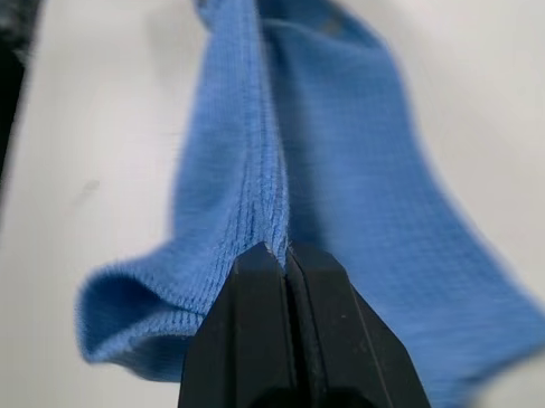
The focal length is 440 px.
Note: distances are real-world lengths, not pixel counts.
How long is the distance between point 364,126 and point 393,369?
13.3 cm

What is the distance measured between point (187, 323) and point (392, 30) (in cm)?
18.1

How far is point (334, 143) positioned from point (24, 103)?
17.6 centimetres

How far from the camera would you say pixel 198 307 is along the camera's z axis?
0.099 meters

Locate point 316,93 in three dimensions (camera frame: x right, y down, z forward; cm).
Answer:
(1.9, -4.9, 19.6)

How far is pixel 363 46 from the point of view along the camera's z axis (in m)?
0.208

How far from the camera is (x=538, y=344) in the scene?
0.125 metres

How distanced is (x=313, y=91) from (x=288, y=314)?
0.147m

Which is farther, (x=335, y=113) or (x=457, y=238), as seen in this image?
(x=335, y=113)

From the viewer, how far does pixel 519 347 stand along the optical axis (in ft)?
0.408

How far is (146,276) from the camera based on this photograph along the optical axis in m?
0.099

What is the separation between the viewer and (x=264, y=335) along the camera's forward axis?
63mm

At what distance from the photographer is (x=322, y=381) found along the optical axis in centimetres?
5.8

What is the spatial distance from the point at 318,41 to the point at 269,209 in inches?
4.68

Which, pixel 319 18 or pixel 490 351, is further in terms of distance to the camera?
pixel 319 18

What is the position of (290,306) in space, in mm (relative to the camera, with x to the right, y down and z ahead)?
(3, 17, 72)

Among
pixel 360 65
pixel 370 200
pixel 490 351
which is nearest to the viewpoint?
pixel 490 351

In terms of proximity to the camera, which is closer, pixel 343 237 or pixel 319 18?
pixel 343 237

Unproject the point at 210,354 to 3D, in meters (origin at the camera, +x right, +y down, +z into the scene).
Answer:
(-0.009, 0.022, 0.063)

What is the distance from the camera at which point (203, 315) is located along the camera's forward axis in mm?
99

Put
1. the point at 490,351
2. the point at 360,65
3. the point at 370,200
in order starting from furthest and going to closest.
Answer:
the point at 360,65
the point at 370,200
the point at 490,351

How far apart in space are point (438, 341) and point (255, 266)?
3.05 inches

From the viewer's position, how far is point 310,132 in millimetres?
183
